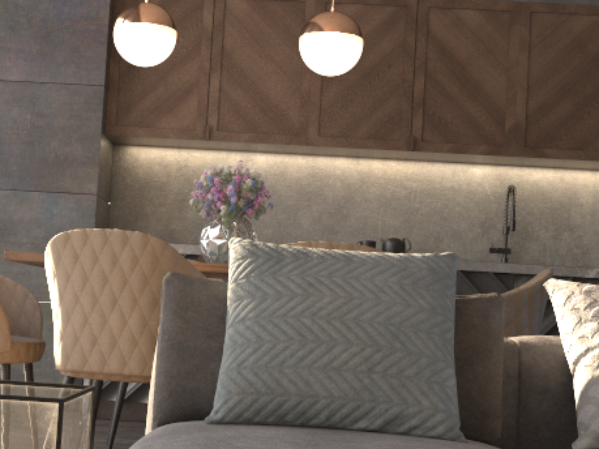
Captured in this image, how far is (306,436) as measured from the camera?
2.18m

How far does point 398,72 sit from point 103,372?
346cm

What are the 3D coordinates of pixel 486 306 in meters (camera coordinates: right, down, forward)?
(0.42, 0.18, 2.64)

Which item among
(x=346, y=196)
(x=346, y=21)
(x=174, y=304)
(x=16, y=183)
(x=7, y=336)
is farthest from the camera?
(x=346, y=196)

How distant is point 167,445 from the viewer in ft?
6.71

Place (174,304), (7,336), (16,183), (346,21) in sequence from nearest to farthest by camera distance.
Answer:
(174,304), (7,336), (346,21), (16,183)

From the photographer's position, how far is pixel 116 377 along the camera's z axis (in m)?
3.46

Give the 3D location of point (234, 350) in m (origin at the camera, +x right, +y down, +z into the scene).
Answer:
(-0.14, 0.27, 2.42)

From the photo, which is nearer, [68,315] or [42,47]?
[68,315]

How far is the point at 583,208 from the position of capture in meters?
6.77

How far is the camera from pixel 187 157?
6737mm

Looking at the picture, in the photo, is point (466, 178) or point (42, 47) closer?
point (42, 47)

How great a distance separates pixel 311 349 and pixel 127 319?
3.84 feet

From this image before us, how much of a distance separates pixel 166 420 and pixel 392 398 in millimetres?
554

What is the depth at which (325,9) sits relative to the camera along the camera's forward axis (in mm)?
6475

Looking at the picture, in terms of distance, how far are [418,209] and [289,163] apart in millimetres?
794

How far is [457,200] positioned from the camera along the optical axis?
675cm

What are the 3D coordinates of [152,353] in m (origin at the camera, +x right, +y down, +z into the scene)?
(-0.44, 0.39, 3.45)

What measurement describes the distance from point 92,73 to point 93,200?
2.29 feet

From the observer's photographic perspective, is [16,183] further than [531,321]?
Yes

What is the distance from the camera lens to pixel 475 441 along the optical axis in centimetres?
247

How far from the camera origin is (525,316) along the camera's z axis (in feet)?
13.1

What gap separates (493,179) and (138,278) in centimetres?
374
